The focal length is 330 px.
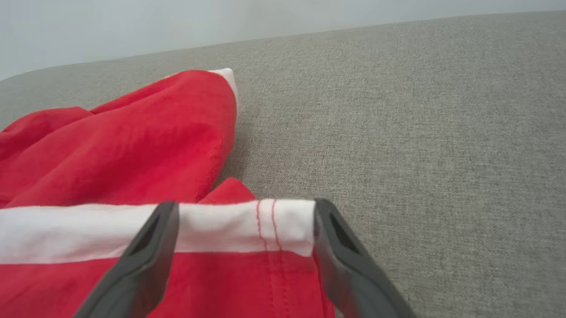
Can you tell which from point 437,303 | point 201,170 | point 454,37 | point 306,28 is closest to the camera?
point 437,303

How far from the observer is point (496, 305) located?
0.11 metres

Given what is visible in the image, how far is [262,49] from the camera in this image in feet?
0.98

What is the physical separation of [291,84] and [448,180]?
127 mm

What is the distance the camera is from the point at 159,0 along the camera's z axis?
519mm

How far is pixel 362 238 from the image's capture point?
0.13 metres

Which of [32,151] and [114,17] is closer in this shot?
[32,151]

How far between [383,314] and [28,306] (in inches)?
5.42

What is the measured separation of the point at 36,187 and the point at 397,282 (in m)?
0.17

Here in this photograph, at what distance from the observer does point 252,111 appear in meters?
0.22

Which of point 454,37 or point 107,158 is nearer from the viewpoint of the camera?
point 107,158

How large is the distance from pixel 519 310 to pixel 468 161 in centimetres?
6.7

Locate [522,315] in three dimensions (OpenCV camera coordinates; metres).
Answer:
(0.076, 0.050, 0.103)

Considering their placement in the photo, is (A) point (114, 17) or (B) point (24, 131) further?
(A) point (114, 17)

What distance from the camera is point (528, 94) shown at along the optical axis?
0.18 meters

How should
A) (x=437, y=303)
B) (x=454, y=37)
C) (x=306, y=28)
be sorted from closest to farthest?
(x=437, y=303) < (x=454, y=37) < (x=306, y=28)

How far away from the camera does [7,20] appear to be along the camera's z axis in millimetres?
600

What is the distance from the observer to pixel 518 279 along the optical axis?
4.40 inches

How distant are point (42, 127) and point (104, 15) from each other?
0.45 metres

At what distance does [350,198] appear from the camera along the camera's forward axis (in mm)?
150

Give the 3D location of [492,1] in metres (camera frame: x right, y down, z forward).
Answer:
(0.241, -0.181, 0.419)

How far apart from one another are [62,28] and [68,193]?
58.1 centimetres

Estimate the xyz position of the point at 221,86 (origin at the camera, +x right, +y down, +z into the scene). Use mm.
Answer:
(-32, -37, 177)
